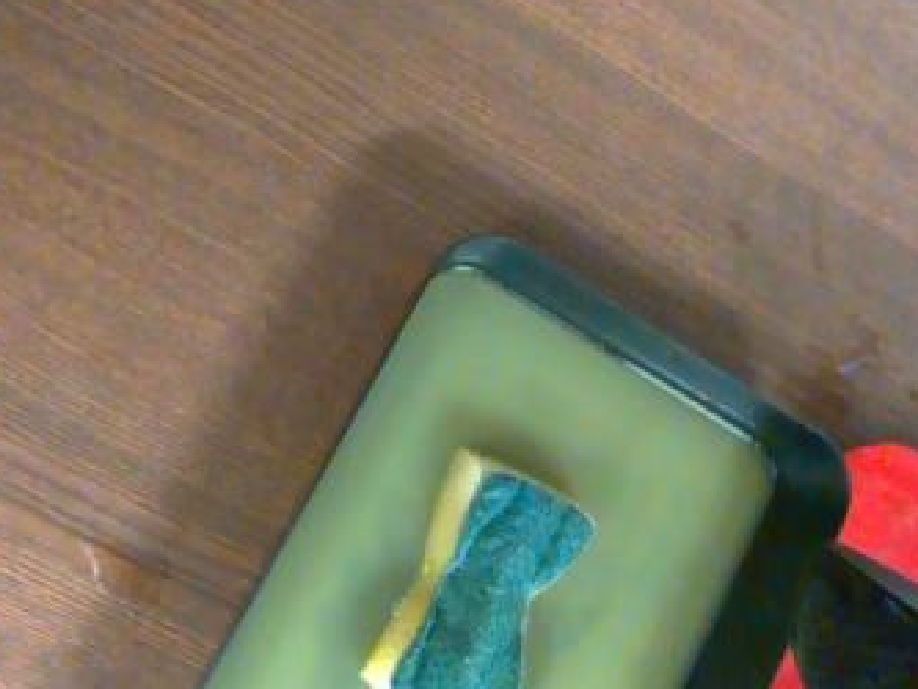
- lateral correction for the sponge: right
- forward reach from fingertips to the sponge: 181 millimetres
